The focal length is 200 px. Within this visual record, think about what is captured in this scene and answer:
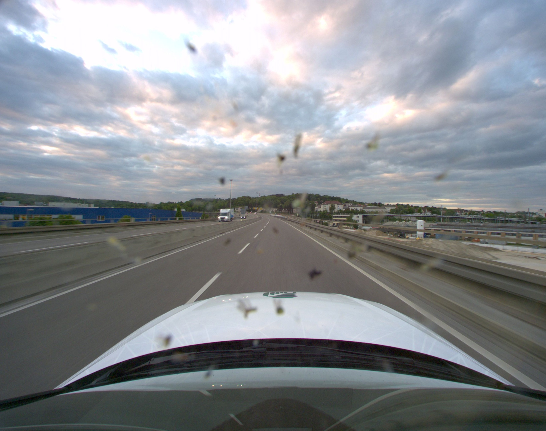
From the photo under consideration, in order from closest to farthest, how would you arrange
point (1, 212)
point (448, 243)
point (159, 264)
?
1. point (159, 264)
2. point (448, 243)
3. point (1, 212)

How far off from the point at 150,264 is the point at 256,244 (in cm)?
533

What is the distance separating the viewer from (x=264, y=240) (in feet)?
41.1

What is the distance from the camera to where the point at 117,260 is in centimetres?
681

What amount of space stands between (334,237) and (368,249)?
4.47 m

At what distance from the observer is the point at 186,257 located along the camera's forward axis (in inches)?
306

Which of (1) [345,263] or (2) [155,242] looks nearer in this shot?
(1) [345,263]

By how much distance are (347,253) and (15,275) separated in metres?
8.98

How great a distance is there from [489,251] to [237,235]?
99.1 m

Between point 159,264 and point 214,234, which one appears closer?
point 159,264

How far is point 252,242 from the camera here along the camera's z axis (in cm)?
1152

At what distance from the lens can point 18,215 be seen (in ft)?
250

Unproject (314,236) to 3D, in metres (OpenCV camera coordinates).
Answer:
(2.74, 1.55, 14.73)

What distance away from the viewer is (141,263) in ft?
22.3

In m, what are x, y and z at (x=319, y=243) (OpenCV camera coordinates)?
(2.30, 1.54, 11.07)

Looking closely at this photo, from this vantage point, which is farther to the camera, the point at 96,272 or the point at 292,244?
the point at 292,244

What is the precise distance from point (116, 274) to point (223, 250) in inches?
162

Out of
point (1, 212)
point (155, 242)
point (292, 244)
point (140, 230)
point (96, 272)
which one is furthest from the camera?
point (1, 212)

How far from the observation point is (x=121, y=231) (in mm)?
18882

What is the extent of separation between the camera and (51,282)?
15.0ft

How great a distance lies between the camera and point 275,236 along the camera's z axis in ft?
48.4

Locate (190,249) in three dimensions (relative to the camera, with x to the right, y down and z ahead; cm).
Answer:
(-398, 163, 949)

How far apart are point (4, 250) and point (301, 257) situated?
41.1ft
